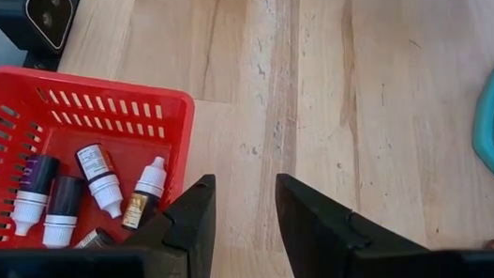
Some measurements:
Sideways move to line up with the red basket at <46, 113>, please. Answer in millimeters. Left: 120 millimeters
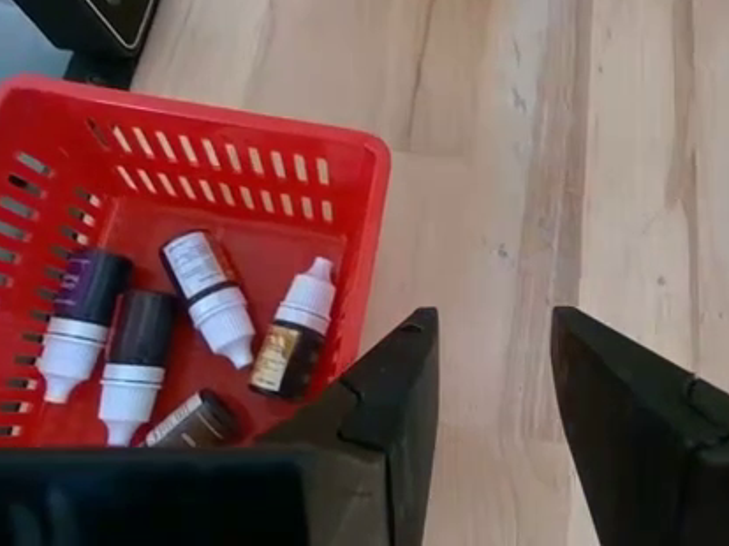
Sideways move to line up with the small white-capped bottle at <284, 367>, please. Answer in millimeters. Left: 59 millimeters
